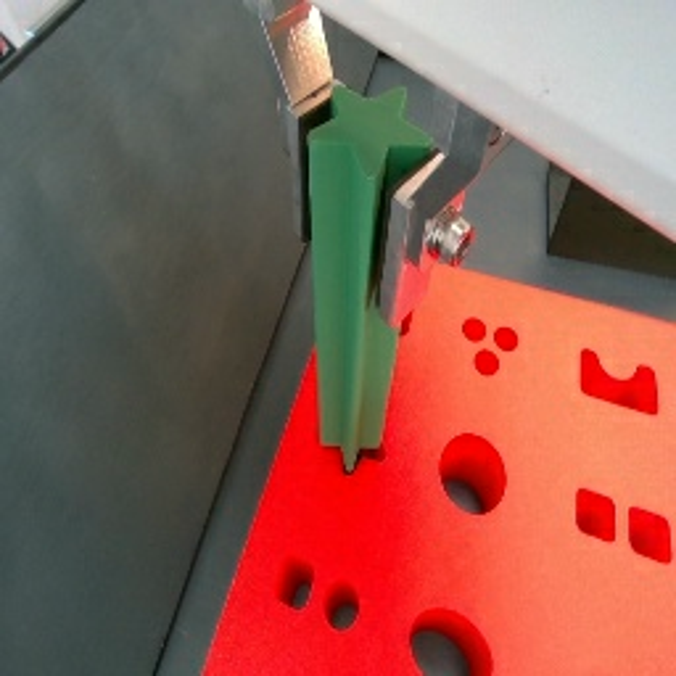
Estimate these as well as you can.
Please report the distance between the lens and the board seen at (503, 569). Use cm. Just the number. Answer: 20.3
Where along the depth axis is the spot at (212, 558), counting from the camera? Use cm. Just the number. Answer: 26.5
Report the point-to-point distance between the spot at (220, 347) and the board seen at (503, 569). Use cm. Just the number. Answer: 20.8
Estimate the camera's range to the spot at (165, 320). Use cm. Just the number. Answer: 27.6
